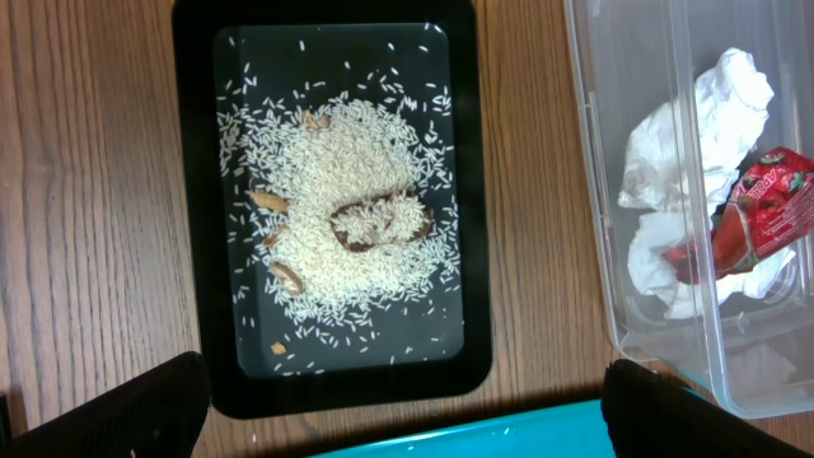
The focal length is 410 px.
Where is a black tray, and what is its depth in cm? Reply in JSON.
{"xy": [252, 393], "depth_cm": 29.4}
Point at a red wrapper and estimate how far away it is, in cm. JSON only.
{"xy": [767, 220], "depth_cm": 30.2}
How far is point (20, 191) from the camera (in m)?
0.273
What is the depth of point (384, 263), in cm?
30.1
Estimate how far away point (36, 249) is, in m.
0.276
